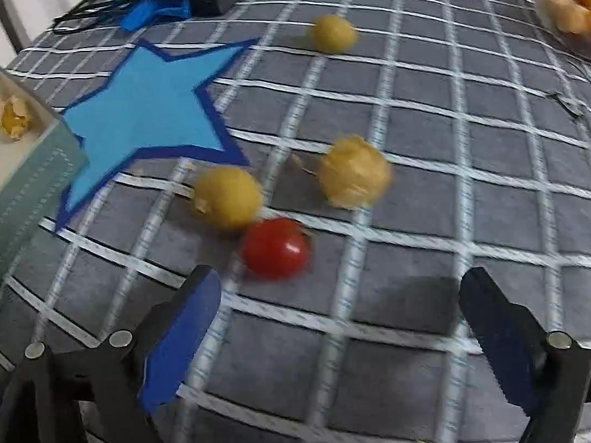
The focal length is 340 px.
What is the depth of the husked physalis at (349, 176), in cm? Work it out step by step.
Physical span ≈ 2.8 cm
Endpoints: (327, 201), (376, 148)
Apparent span = √((376 - 327)² + (201 - 148)²) = 72 px
Distance = focal length × physical span / apparent span = 340 × 2.8 / 72 = 13.2 cm
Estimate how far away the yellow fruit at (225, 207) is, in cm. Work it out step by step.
Physical span ≈ 2.4 cm
Endpoints: (222, 231), (233, 166)
Apparent span = √((233 - 222)² + (231 - 166)²) = 66 px
Distance = focal length × physical span / apparent span = 340 × 2.4 / 66 = 12.4 cm
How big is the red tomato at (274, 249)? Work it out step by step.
Physical span ≈ 2.2 cm
Endpoints: (271, 217), (278, 280)
Apparent span = √((278 - 271)² + (280 - 217)²) = 63 px
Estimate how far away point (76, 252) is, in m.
0.120
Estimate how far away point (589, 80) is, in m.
0.204
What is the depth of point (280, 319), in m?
0.109
